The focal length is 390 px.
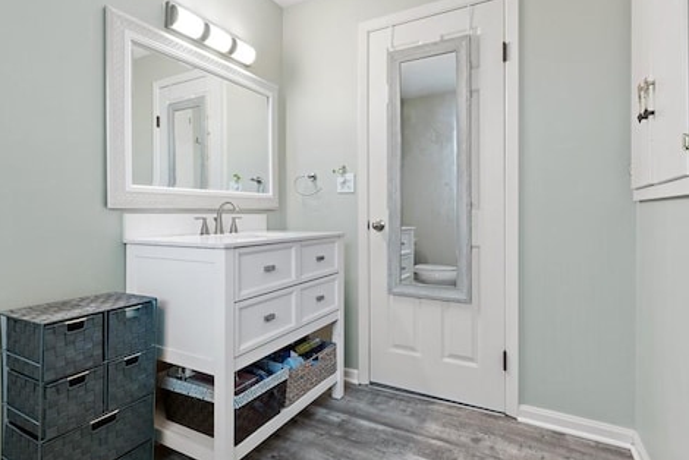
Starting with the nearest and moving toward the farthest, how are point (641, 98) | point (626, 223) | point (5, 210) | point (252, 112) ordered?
point (5, 210) < point (641, 98) < point (626, 223) < point (252, 112)

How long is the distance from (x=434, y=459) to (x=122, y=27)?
223cm

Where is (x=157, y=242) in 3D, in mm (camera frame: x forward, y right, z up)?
(1550, -753, -46)

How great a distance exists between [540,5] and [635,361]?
5.57 feet

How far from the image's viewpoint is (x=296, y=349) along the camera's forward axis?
82.1 inches

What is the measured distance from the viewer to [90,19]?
4.81 feet

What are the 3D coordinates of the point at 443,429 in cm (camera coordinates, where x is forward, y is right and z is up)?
(196, 46, -93)

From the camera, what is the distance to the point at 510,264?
6.69 feet

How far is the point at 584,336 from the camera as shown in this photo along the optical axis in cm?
192

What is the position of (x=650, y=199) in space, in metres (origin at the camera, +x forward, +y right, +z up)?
(1.53, 1.14, 0.12)

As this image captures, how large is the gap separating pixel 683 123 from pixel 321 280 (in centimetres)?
149

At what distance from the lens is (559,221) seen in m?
1.94

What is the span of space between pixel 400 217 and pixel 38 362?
68.0 inches

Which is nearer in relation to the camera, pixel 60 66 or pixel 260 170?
pixel 60 66

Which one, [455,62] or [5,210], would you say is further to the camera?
[455,62]

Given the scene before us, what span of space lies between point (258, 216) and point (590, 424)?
1.97m

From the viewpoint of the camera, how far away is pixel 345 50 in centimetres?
240

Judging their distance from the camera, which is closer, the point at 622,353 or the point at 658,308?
the point at 658,308

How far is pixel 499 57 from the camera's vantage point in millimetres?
1998

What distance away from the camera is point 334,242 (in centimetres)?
212

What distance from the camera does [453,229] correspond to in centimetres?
216

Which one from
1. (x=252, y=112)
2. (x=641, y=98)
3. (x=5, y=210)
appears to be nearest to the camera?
(x=5, y=210)

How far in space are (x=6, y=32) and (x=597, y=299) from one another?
2574 mm
